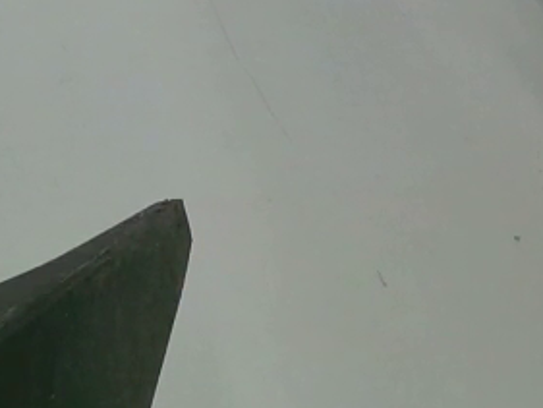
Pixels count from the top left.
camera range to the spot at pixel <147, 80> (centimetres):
49.3
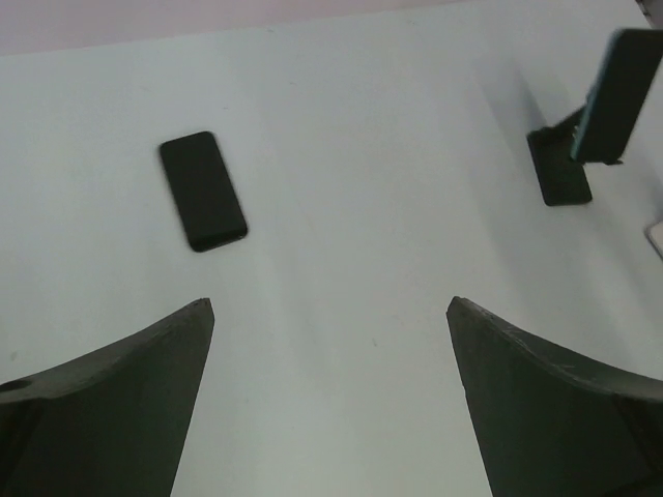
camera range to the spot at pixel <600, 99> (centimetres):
46.1
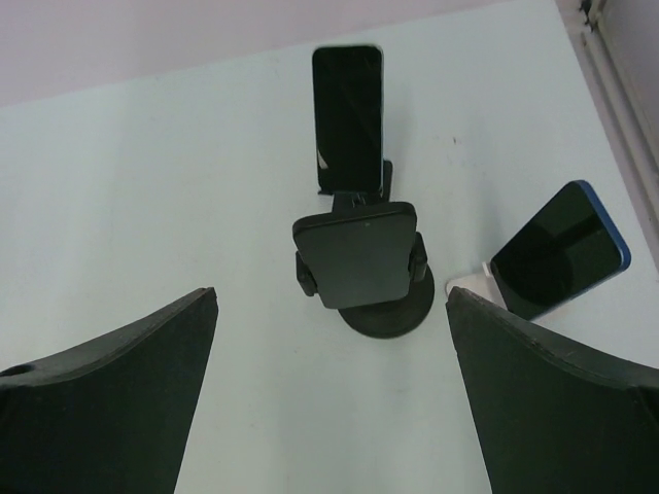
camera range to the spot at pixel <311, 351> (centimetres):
45.0
